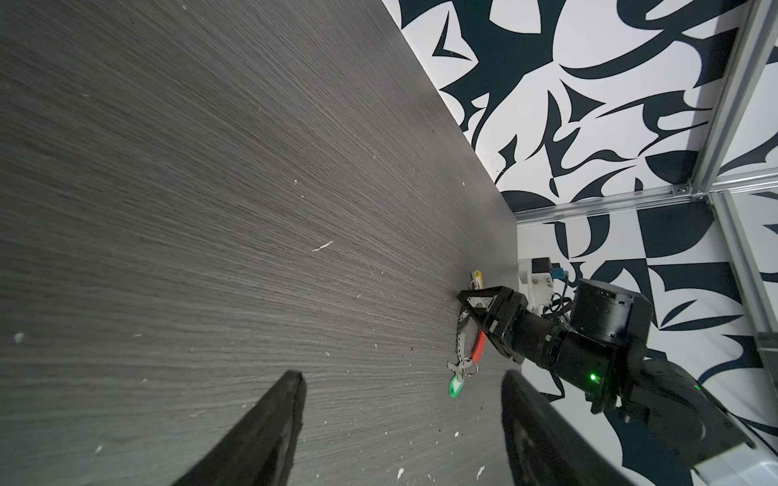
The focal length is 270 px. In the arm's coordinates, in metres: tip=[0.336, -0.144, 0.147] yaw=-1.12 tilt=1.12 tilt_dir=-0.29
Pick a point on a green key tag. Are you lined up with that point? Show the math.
Green key tag: at (455, 385)
Where the gripper would land if lowered vertically: (396, 389)
Error right in the image ~ 0.326 m
Error up in the image ~ -0.077 m
Image right, in the arm's axes = (cos(yaw), sin(yaw)) = (cos(-1.12), sin(-1.12)) = (0.436, -0.900)
Image up, in the arm's axes = (-sin(yaw), cos(yaw)) = (0.900, 0.436)
Move = error right * image right + error up * image up = 0.326 * (0.436, -0.900) + (-0.077) * (0.900, 0.436) = (0.073, -0.327) m
Target = tip + move = (0.336, -0.144) + (0.073, -0.327) = (0.409, -0.471) m
Distance to move = sqrt(0.073**2 + (-0.327)**2) = 0.335 m
Lined up (within 0.02 m)? 0.335 >= 0.02, so no
